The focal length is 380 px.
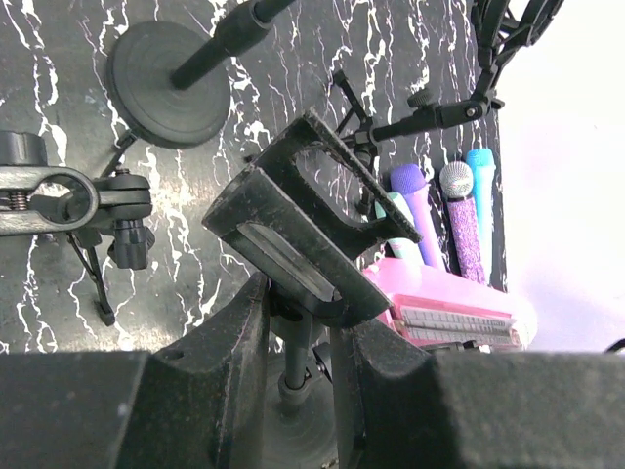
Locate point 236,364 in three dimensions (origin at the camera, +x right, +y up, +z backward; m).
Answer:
(-0.013, -0.024, -0.071)

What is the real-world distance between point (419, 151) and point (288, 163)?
1.746ft

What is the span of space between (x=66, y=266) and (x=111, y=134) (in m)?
0.112

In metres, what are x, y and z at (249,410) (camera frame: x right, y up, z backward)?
(-0.013, -0.039, -0.087)

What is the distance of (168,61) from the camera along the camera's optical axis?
32.7cm

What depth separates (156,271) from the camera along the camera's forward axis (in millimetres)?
338

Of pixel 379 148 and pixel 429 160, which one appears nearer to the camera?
pixel 379 148

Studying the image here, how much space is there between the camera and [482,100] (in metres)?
0.299

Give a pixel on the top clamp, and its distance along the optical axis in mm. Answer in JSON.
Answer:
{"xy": [312, 225], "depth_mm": 95}

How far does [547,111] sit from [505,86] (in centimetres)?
10.0

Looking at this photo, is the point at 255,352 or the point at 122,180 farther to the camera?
the point at 122,180

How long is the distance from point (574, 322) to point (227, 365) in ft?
2.786

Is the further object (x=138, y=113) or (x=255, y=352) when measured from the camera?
(x=138, y=113)

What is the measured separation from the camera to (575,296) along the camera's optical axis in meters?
0.712

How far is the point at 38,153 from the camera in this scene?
11.9cm

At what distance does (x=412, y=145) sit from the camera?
578 mm

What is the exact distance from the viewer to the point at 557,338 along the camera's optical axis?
0.744 meters

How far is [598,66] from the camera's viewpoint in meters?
0.657
